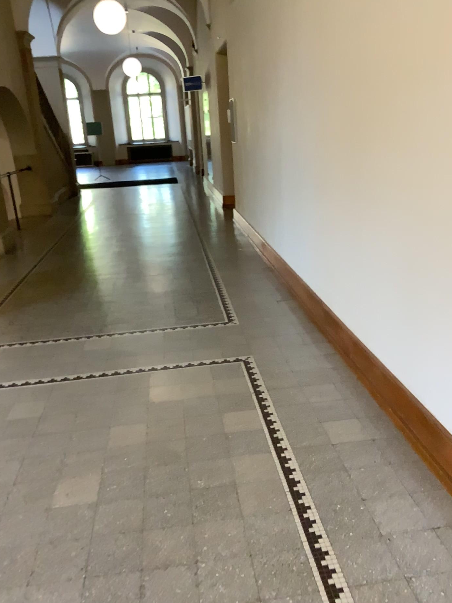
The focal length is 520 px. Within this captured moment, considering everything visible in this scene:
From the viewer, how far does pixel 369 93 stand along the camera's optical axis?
2709 millimetres

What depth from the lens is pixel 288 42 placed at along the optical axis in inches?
165

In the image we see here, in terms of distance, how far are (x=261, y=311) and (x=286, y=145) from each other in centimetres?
148

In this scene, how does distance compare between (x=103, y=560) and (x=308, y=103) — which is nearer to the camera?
(x=103, y=560)

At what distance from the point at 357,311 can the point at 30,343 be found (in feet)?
8.14

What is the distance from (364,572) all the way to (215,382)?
5.23 ft

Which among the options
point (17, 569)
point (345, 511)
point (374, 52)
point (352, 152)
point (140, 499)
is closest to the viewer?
point (17, 569)

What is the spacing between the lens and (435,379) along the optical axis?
233cm

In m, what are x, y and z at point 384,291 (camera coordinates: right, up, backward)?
(0.84, 0.05, -2.80)

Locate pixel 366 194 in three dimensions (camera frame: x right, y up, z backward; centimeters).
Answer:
(78, 59, -289)

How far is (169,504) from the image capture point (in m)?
2.23

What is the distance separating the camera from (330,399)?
9.75 feet

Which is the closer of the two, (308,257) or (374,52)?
(374,52)

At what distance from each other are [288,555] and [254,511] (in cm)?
26

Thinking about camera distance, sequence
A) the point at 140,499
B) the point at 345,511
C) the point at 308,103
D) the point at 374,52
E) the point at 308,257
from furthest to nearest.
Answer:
the point at 308,257 > the point at 308,103 > the point at 374,52 > the point at 140,499 > the point at 345,511

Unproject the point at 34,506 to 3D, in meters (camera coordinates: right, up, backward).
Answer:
(-0.82, -0.88, -2.26)

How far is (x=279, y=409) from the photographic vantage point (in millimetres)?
2901

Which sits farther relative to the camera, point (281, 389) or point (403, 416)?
point (281, 389)

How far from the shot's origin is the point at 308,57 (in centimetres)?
372

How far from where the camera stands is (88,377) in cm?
343

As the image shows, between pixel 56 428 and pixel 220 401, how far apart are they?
2.99ft

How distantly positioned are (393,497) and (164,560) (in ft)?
3.14

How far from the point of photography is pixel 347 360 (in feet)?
11.0
